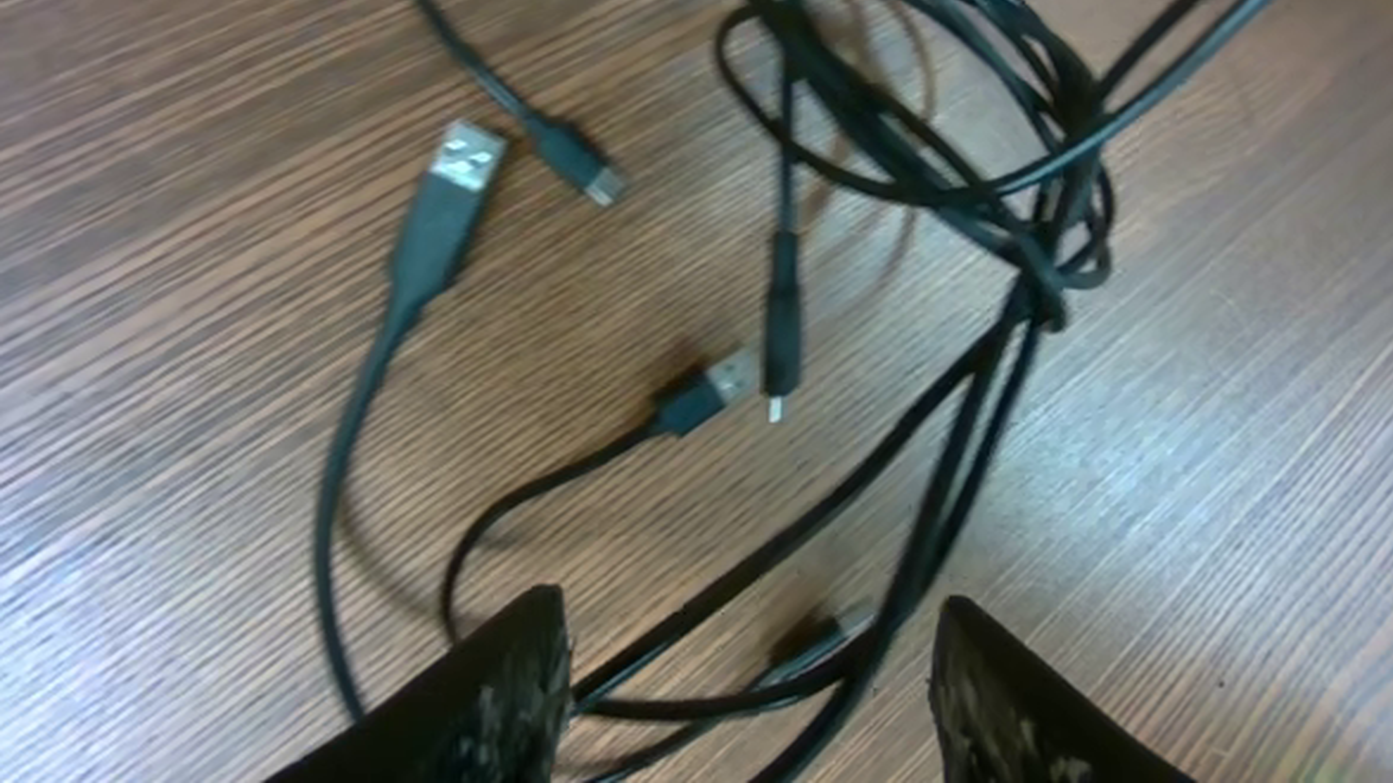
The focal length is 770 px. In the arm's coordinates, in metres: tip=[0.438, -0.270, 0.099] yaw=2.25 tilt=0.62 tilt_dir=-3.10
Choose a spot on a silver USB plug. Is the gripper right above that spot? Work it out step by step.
Silver USB plug: at (459, 174)
Going straight down, the gripper lands at: (586, 499)
Gap right in the picture ≈ -0.032 m
Gap up in the picture ≈ 0.078 m
Picture right, in the arm's axes = (cos(yaw), sin(yaw)) = (cos(2.25), sin(2.25)) = (-0.628, 0.778)
Picture up, in the arm's axes = (-sin(yaw), cos(yaw)) = (-0.778, -0.628)
Move = gap right * picture right + gap up * picture up = -0.032 * (-0.628, 0.778) + 0.078 * (-0.778, -0.628) = (-0.041, -0.074) m
Target = tip + move = (0.438, -0.270) + (-0.041, -0.074) = (0.397, -0.344) m
Length of the move = sqrt((-0.041)^2 + (-0.074)^2) = 0.085 m
Lined up (within 0.02 m)? 0.085 >= 0.02, so no
